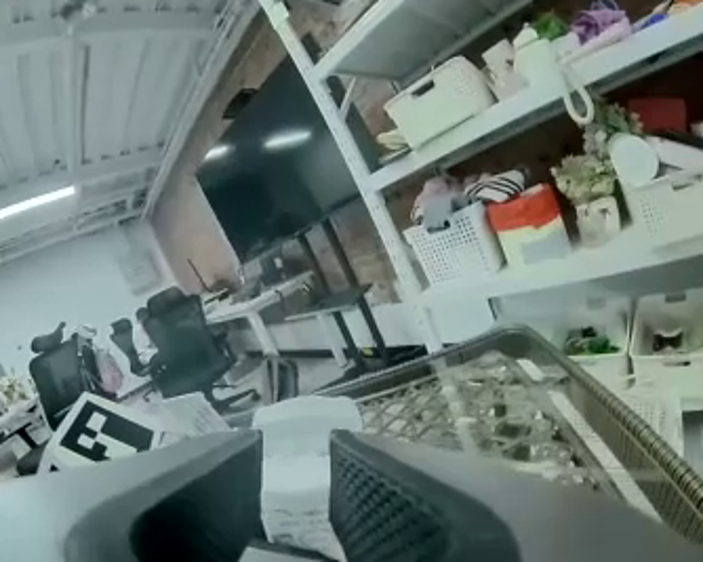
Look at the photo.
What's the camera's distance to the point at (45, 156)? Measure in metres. 2.06 m.
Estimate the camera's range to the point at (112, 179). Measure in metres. 3.27 m.
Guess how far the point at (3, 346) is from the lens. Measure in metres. 2.53 m.
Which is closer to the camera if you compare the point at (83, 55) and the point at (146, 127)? The point at (83, 55).
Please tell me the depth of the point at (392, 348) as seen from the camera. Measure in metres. 2.12 m.
